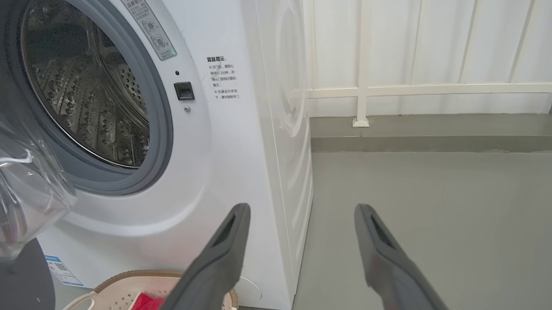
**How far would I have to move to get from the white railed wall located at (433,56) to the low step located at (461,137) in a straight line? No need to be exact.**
14 inches.

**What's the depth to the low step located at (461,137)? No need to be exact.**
42 inches.

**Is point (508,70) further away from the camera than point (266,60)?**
Yep.

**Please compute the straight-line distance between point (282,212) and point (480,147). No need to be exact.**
42 inches.

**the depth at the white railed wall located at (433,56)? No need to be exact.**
45 inches.

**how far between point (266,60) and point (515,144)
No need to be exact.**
47 inches.

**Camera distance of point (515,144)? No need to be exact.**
40 inches.

